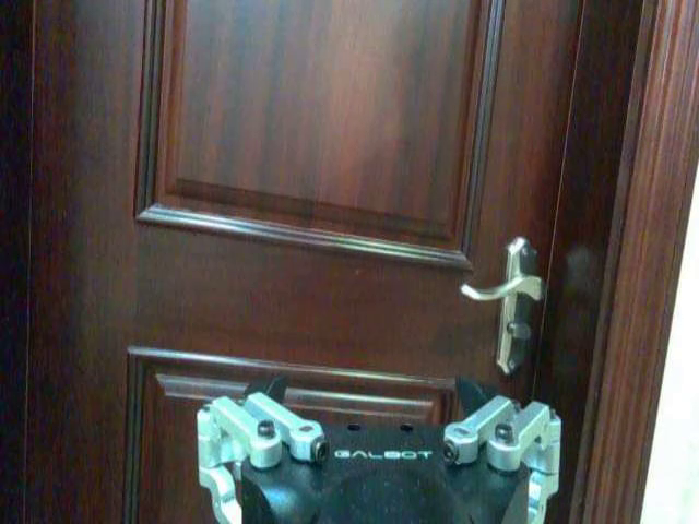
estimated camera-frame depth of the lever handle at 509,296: 0.515 meters
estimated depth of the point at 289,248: 0.491 meters
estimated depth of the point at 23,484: 0.477 meters
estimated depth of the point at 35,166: 0.444 meters
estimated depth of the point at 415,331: 0.519 meters
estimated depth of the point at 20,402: 0.459 meters
